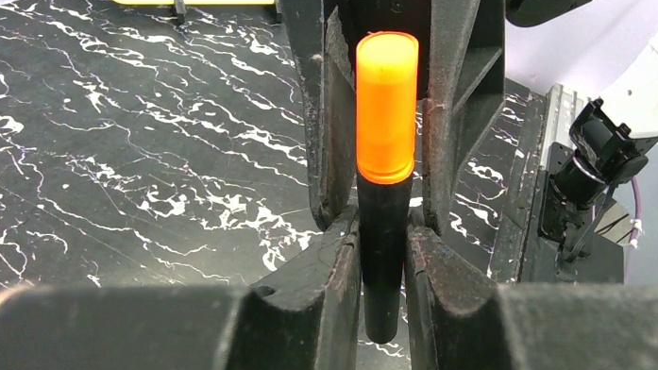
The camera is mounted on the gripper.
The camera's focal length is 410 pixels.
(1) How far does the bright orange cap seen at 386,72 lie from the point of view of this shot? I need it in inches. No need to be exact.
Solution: 4
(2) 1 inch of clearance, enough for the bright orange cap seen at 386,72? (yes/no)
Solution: Yes
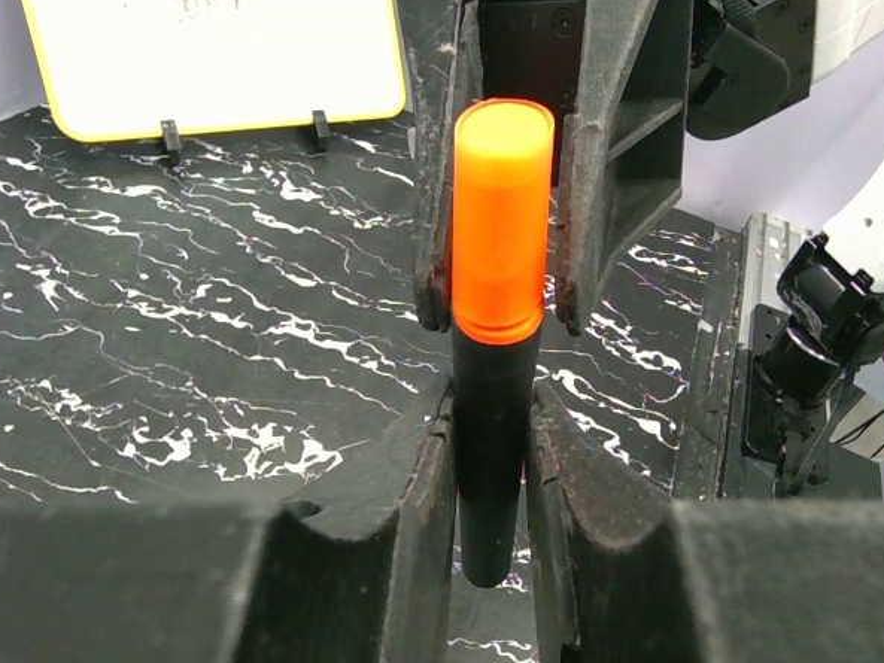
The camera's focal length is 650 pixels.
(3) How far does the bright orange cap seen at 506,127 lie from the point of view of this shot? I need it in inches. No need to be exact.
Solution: 4
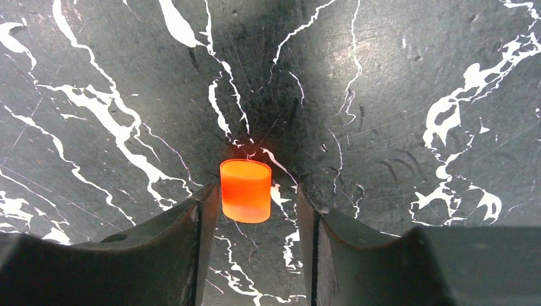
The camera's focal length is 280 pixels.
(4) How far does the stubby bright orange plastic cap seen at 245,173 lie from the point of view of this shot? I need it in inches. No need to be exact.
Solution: 6
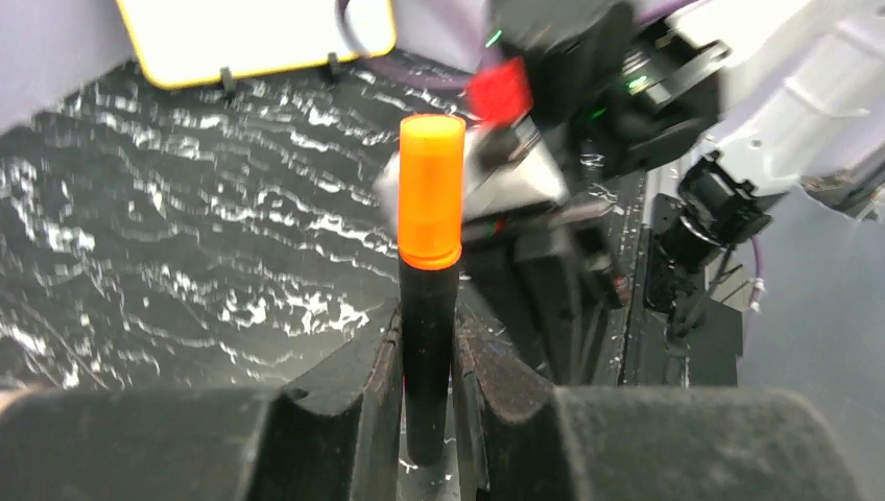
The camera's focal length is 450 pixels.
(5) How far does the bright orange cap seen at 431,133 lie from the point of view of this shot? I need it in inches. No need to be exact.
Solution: 4
